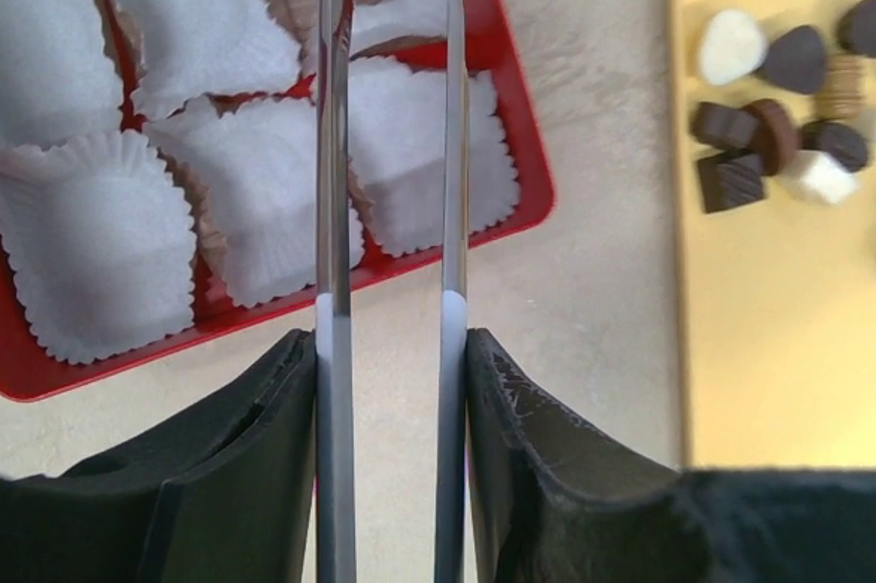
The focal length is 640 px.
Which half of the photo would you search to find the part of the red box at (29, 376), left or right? Left
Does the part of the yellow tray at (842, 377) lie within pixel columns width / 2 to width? Yes
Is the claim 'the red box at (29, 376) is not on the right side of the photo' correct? Yes
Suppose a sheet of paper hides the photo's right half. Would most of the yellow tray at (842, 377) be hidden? Yes
